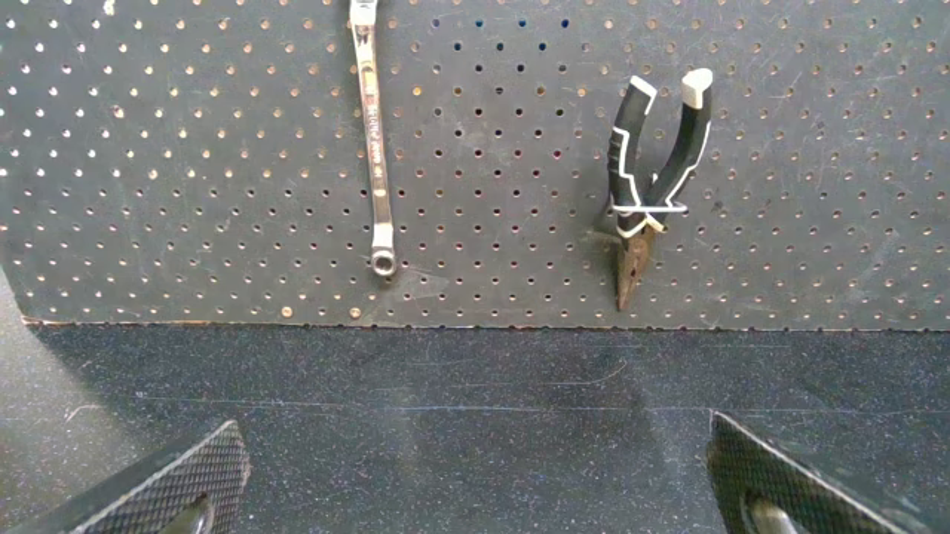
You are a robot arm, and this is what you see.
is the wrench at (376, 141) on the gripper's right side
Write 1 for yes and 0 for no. 0
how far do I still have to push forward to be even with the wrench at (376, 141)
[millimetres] 231 mm
